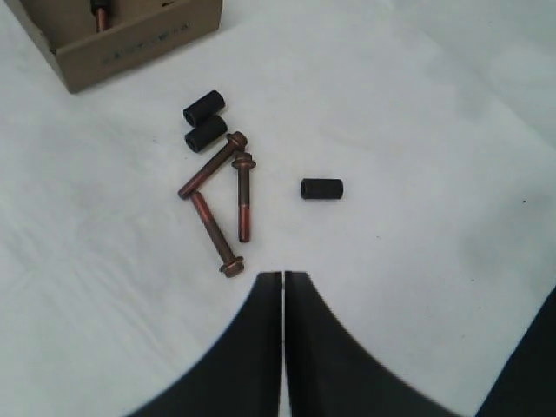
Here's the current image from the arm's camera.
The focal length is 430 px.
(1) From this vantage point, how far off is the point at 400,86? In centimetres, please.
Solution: The camera is 43.9 centimetres from the point at 400,86.
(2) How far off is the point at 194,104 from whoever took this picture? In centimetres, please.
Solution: Approximately 36.2 centimetres.
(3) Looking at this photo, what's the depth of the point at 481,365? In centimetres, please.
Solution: Around 35.0 centimetres.
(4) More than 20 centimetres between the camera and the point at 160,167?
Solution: yep
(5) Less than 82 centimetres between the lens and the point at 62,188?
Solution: yep
